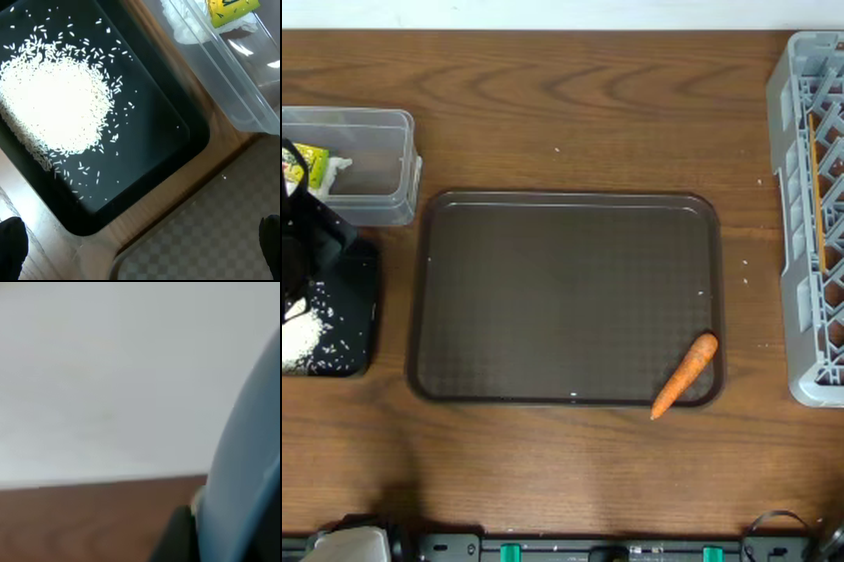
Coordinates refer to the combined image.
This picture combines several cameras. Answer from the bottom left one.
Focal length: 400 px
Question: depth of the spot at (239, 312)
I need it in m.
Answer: 0.348 m

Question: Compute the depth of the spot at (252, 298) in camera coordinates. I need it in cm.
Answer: 33.2 cm

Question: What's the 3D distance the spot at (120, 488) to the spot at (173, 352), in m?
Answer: 0.316 m

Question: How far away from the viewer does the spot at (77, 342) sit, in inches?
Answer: 18.1 in

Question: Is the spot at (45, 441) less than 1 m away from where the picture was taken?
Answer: Yep

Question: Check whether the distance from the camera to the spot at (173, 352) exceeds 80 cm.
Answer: Nope

